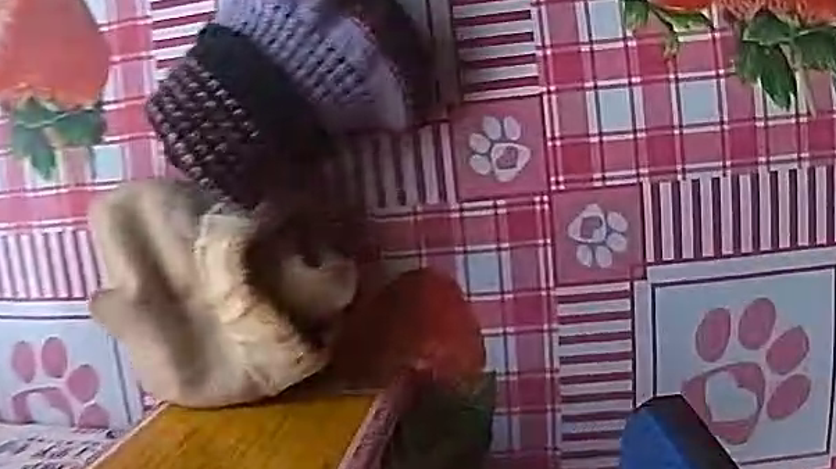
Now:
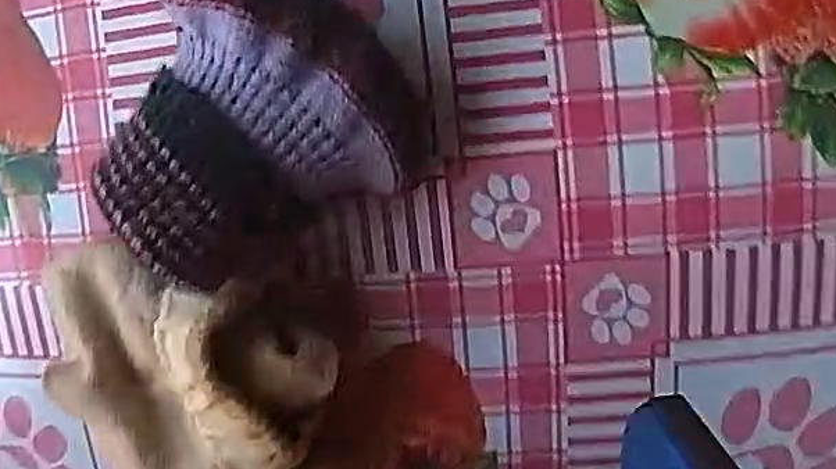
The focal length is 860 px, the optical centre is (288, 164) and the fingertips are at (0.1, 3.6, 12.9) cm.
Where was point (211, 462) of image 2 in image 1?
[243, 368]
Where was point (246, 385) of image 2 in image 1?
[277, 294]
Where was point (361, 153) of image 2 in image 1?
[378, 89]
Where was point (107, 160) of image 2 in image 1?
[160, 95]
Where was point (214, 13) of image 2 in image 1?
out of view
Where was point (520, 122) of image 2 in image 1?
[510, 71]
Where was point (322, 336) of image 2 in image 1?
[342, 256]
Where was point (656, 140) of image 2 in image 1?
[626, 86]
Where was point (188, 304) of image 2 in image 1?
[226, 223]
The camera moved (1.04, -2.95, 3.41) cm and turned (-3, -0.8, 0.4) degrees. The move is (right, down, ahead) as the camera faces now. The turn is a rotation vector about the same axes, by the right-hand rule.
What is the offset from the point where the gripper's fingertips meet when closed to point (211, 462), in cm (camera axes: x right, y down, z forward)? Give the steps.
Match in image 1: (243, 368)
Lens distortion: small
With the camera's turn undone = (243, 368) rotated by (3, 0.8, -0.4) degrees = (257, 321)
Shift in y = 321 − 462 = -141 px
Pixels from centre = 321 − 164 = 157 px
Depth = (focal length × move down − pixels from centre × move ahead) / shift = (860 × (-2.95) − 157 × 3.41) / (-141) = (-2537 − 535.37) / (-141) = -3072.37 / (-141) = 21.8 cm
Right of the camera ≈ -2.0 cm
Down from the camera ≈ 7.9 cm
From the fingertips = (right, down, depth) − fingertips = (-2.0, 7.9, 21.8) − (0.1, 3.6, 12.9) = (-2.1, 4.3, 8.9) cm
Is that point where the fingertips would close? no
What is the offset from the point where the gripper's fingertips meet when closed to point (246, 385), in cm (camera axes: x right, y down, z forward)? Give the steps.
Match in image 1: (277, 294)
Lens distortion: small
With the camera's turn undone = (277, 294) rotated by (3, 0.8, -0.4) degrees = (290, 248)
Shift in y = 248 − 385 = -137 px
Pixels from centre = 248 − 164 = 84 px
Depth = (focal length × move down − pixels from centre × move ahead) / shift = (860 × (-2.95) − 84 × 3.41) / (-137) = (-2537 − 286.44) / (-137) = -2823.44 / (-137) = 20.6 cm
Right of the camera ≈ -1.0 cm
Down from the camera ≈ 5.5 cm
From the fingertips = (right, down, depth) − fingertips = (-1.0, 5.5, 20.6) − (0.1, 3.6, 12.9) = (-1.1, 1.9, 7.7) cm
Is that point where the fingertips would close? no
